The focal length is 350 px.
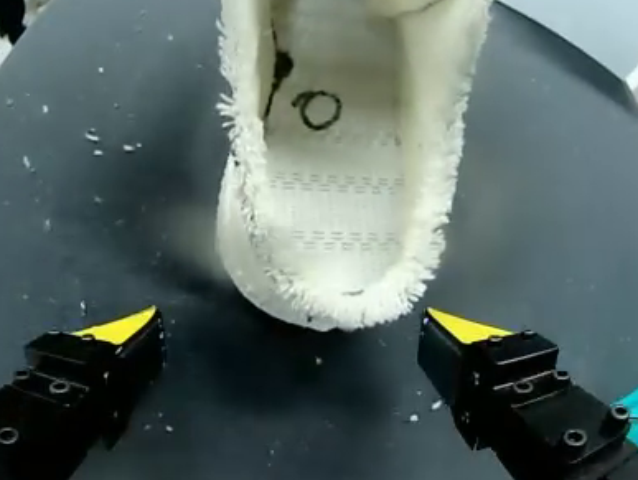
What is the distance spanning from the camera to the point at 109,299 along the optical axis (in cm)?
11.4

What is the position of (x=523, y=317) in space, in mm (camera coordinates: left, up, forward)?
(-105, -43, 155)

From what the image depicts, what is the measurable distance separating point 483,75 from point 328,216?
0.177m

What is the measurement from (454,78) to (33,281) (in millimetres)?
173

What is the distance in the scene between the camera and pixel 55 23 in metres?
0.142

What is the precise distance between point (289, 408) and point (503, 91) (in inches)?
9.43

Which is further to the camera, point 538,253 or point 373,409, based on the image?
point 538,253

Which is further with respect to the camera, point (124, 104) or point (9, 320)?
point (124, 104)

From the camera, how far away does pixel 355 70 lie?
16.4 centimetres

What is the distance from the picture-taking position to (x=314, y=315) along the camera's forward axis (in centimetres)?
8.7

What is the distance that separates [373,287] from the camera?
0.318 feet

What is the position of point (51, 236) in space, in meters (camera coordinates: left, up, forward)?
(0.109, -0.002, 0.113)

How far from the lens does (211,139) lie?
144 millimetres

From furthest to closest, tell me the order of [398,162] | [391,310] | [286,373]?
1. [398,162]
2. [286,373]
3. [391,310]

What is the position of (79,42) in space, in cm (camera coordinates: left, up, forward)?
(13.9, 11.1, 14.2)

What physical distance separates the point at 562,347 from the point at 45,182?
0.275m

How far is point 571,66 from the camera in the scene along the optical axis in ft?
0.888

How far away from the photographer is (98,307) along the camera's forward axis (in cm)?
11.1

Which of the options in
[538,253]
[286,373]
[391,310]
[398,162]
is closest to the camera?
[391,310]

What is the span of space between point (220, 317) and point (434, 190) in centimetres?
8.6

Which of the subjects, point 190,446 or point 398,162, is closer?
point 190,446

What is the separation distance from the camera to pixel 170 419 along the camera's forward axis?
10.7 cm

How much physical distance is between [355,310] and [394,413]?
6.9 centimetres
